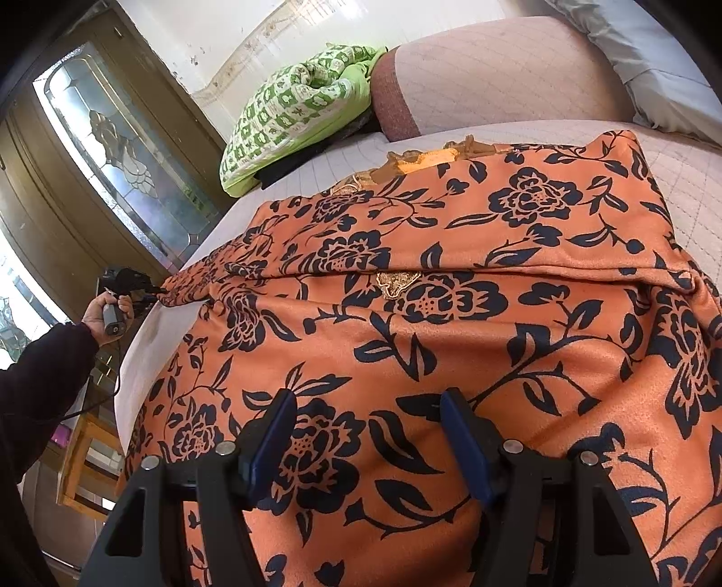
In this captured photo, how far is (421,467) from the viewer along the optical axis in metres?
0.100

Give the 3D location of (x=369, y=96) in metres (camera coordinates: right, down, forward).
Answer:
(0.007, -0.452, 0.436)

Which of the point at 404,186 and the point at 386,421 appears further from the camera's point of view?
the point at 404,186

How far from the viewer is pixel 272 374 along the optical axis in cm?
17.6

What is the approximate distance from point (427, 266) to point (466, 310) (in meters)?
0.040

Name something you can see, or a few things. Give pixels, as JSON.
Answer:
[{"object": "quilted bed", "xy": [518, 76]}, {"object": "grey pillow", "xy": [654, 59]}, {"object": "glass-panelled wooden door", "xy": [121, 149]}]

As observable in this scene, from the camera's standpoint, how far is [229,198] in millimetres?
1070

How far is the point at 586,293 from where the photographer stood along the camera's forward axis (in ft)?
0.355

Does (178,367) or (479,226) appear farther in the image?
(178,367)

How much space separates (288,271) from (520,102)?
0.462 metres

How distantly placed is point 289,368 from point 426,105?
0.510m

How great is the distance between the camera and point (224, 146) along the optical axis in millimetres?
971

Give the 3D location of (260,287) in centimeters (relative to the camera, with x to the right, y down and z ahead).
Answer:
(-10.6, -3.1, 26.5)

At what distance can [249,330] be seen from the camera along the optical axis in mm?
226

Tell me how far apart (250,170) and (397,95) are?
399 mm

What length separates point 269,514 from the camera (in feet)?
0.355

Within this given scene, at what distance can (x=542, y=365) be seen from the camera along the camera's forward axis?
0.332 ft

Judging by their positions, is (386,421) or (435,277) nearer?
(386,421)
